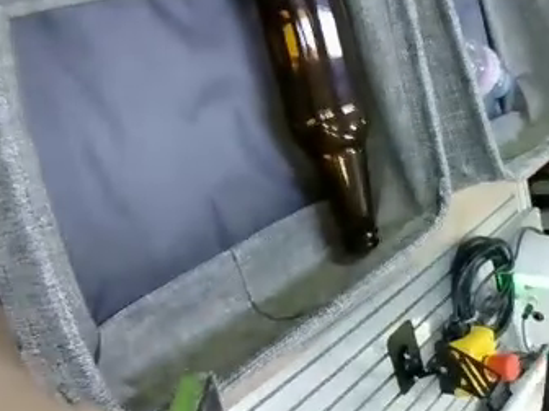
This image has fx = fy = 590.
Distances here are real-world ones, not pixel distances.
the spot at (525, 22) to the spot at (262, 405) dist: 51 cm.
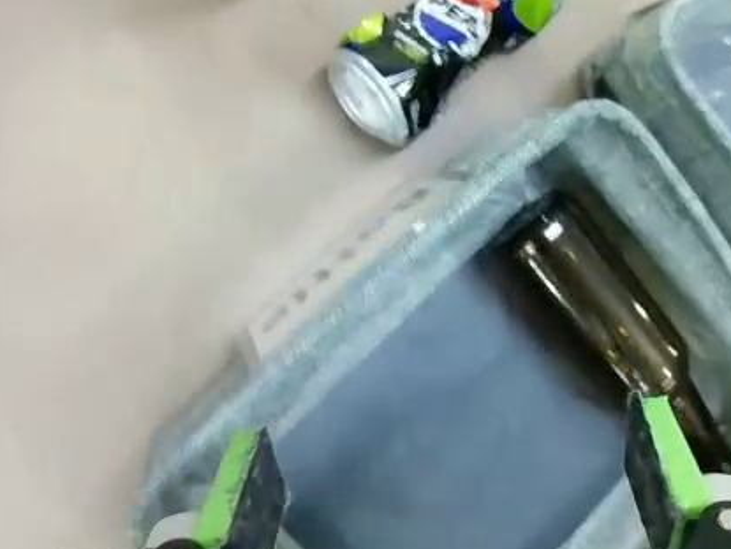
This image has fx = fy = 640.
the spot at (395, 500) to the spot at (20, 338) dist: 21 cm.
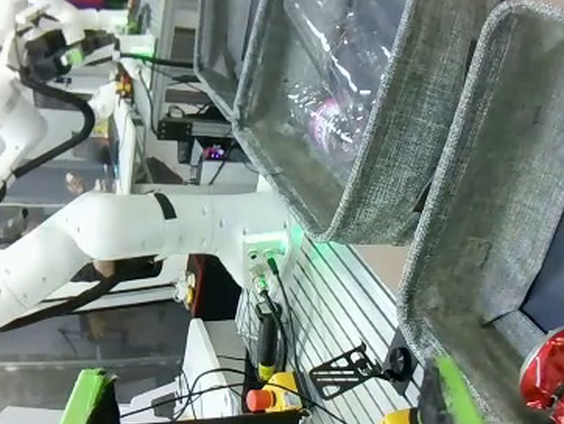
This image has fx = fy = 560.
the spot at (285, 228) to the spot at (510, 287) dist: 69 cm.
